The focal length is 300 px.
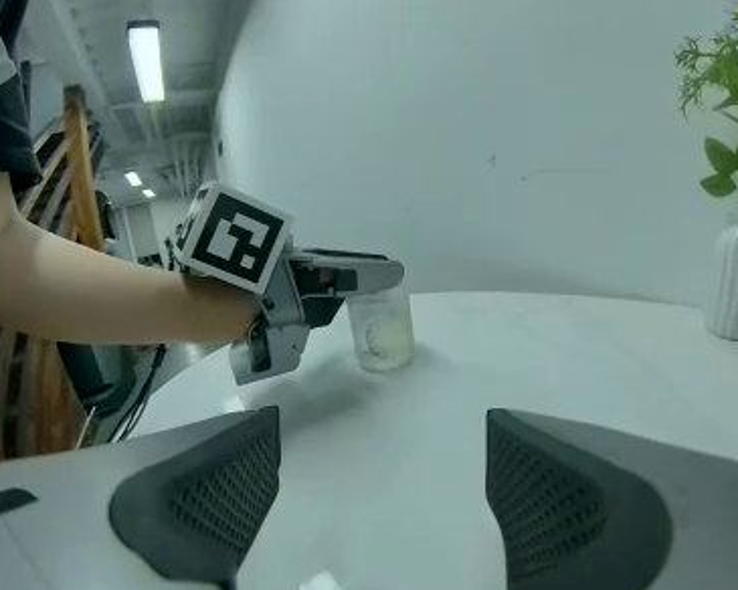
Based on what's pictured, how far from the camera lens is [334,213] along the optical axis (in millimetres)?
1029

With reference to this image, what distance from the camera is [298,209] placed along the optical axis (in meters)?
1.322

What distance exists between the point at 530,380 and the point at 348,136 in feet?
2.637

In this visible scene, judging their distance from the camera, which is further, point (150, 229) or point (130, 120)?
point (150, 229)

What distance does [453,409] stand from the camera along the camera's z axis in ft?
0.904

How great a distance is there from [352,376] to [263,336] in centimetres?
14.5

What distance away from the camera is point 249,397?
0.355m

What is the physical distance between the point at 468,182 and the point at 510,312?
0.259 meters

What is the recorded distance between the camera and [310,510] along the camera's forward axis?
7.93 inches

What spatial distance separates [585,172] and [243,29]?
2.090m

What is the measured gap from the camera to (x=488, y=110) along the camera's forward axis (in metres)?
0.442

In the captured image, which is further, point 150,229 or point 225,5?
point 150,229

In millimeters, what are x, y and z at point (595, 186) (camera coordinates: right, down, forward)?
(317, -143, 350)

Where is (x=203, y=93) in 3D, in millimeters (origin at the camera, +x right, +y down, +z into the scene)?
(-1731, -2042, 2506)

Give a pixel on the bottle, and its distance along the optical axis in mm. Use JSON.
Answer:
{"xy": [379, 328], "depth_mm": 316}

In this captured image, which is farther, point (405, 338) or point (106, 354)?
point (106, 354)

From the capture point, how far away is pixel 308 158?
1.093 metres

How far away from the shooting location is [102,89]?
76.25 inches
